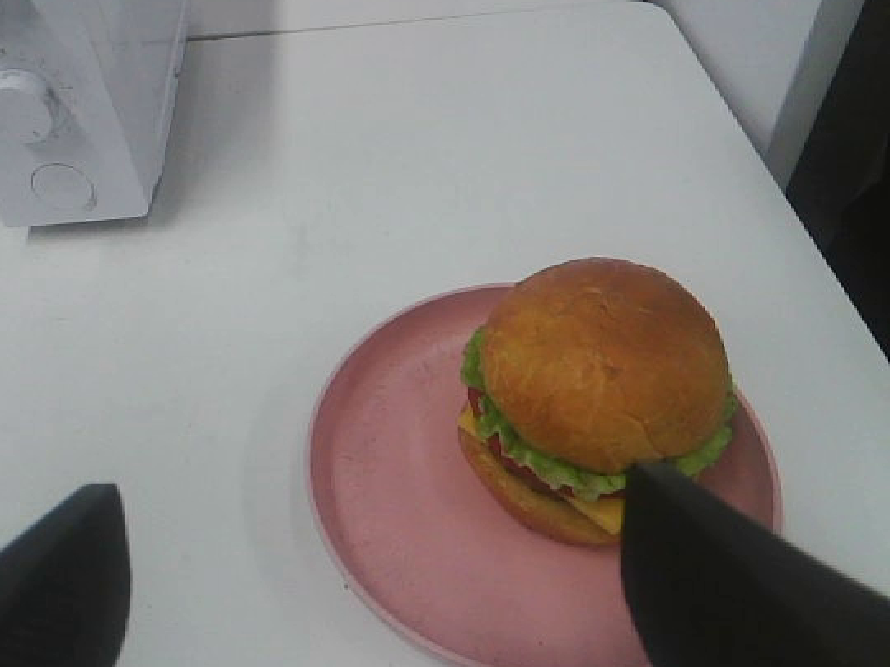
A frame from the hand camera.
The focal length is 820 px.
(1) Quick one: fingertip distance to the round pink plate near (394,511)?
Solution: It measures 27.6 cm.
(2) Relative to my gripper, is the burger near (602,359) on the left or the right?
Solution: Looks like right.
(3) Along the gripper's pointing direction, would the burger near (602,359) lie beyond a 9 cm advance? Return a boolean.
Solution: True
